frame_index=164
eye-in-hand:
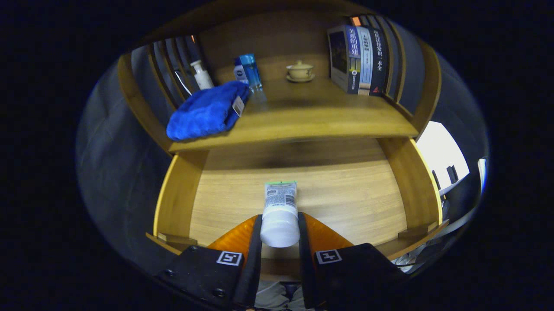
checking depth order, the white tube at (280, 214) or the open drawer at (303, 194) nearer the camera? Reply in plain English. The nearer one is the white tube.
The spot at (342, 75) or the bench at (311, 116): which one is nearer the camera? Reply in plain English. The bench at (311, 116) is closer to the camera.
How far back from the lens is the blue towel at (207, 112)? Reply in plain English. 22.0 cm, roughly.
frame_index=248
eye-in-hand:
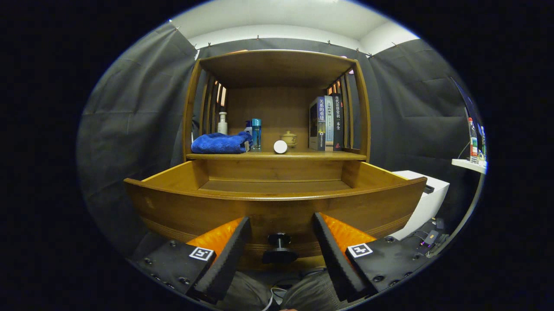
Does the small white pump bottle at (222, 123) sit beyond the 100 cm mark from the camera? no
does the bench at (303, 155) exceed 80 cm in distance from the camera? no
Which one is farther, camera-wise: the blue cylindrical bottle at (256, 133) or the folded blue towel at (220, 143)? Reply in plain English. Probably the blue cylindrical bottle.
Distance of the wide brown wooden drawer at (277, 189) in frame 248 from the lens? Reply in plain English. Somewhere near 42.6 cm.
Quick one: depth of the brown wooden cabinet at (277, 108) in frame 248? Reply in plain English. It's 69.9 cm away.
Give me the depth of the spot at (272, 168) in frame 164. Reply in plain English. Roughly 32.4 cm from the viewpoint.
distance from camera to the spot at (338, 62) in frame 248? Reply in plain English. Roughly 36.4 cm from the viewpoint.
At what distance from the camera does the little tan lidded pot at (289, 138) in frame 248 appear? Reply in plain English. The depth is 62.5 cm.
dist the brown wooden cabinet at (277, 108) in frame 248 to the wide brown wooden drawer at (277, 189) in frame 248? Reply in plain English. I'd say 50.2 cm.
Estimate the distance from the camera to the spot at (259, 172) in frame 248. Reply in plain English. Around 48.2 cm.
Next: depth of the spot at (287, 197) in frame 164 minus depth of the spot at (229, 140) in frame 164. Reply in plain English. Estimated -8.1 cm.
